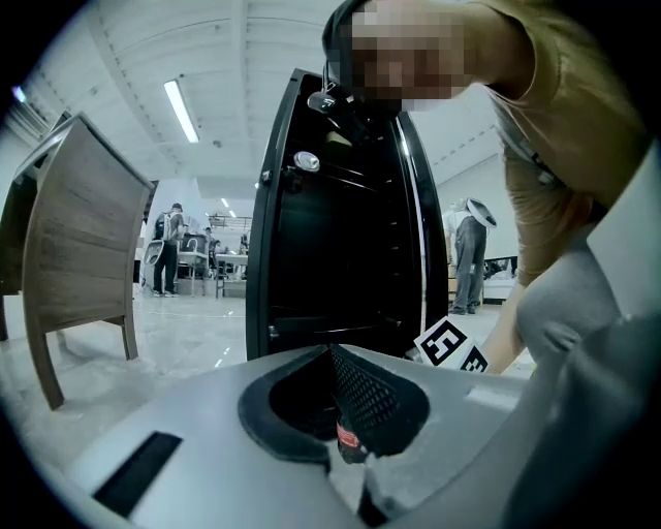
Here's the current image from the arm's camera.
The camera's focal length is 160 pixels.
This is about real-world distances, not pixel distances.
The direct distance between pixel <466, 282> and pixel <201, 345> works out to 2471 millimeters.
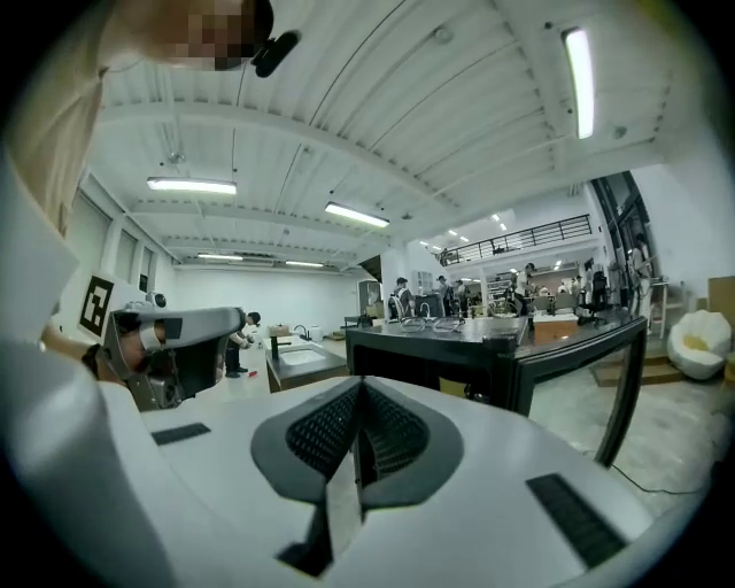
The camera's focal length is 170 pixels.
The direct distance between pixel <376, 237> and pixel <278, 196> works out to 2551 millimeters.
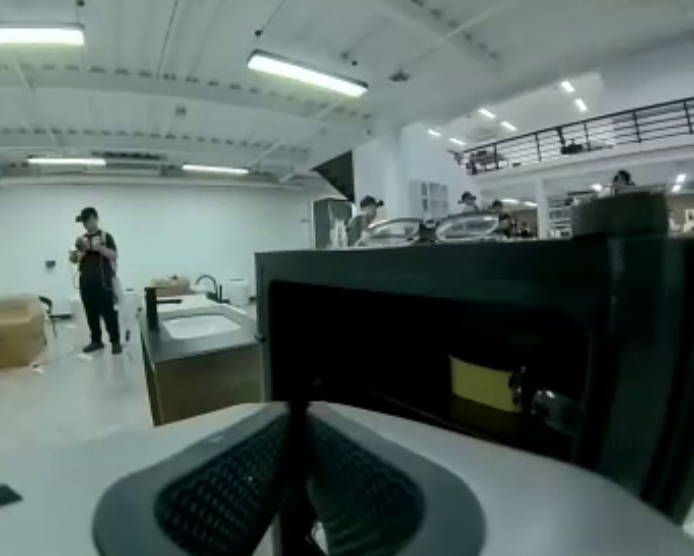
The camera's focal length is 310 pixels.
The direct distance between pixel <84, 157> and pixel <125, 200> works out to 1198 millimeters.
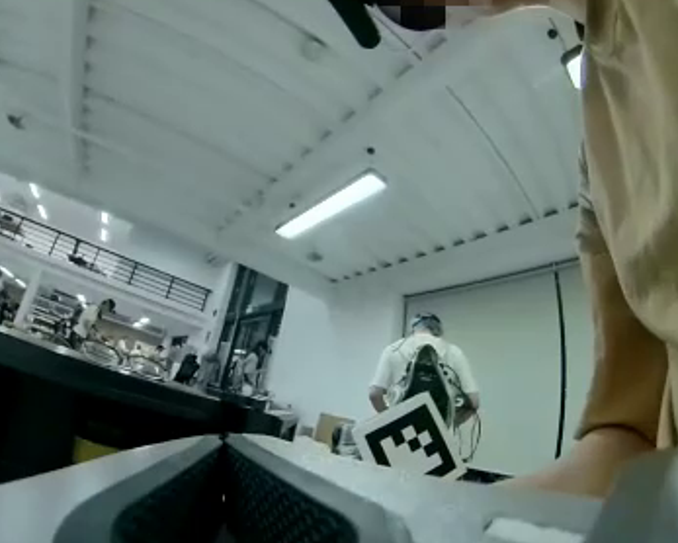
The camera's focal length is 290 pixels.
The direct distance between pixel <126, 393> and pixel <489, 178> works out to 2898 millimeters.
